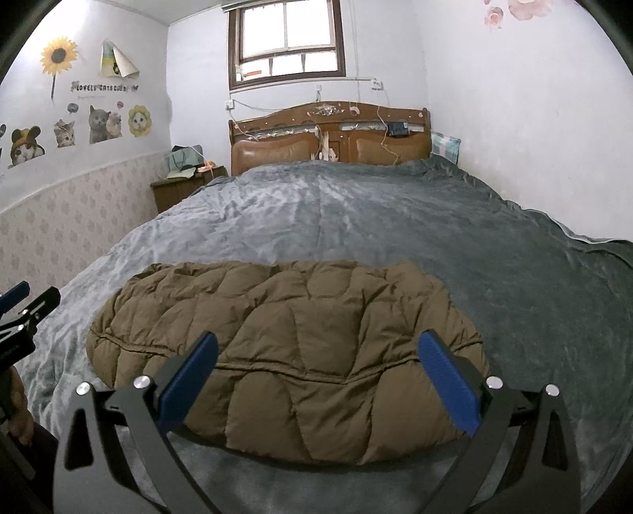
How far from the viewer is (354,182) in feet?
4.267

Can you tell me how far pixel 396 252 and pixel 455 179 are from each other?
1061mm

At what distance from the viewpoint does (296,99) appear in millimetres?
1797

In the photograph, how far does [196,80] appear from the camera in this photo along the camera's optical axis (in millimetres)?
1670

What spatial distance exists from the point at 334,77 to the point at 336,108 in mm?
322

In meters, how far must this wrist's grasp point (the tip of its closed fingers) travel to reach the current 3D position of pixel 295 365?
0.089

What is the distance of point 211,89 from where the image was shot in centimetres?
173.7

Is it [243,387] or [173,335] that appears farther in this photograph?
[173,335]

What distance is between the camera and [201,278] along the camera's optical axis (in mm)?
324

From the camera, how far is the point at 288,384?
0.611 ft

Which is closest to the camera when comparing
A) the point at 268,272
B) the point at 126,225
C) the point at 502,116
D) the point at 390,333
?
the point at 390,333

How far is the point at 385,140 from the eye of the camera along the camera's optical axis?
69.72 inches

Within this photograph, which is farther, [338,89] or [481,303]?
[338,89]

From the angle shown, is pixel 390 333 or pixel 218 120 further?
pixel 218 120

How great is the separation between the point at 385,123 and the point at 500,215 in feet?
4.655

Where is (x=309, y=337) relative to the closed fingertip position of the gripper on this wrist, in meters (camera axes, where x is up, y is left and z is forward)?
(-0.034, 0.009, 0.090)

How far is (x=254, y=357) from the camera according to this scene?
20.1 centimetres

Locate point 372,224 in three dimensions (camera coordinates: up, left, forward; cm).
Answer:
(11.6, -17.0, 74.8)

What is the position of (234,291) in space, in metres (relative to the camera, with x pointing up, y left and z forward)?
(-0.036, 0.103, 0.285)

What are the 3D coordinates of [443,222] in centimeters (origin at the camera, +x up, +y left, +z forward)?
(12.7, -40.9, 71.9)

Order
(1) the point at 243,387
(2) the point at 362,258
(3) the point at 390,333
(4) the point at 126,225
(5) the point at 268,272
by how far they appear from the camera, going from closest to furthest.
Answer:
(1) the point at 243,387 < (3) the point at 390,333 < (5) the point at 268,272 < (2) the point at 362,258 < (4) the point at 126,225

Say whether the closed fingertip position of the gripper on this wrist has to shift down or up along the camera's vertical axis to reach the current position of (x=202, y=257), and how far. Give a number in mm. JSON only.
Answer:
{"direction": "up", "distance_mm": 45}

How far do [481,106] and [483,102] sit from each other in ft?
0.104

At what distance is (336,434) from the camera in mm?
157

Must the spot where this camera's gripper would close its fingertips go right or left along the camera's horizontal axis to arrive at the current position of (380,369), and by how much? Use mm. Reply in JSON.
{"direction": "right", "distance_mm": 55}

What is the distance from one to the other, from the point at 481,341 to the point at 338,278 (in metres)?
0.179

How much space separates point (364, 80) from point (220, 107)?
4.376ft
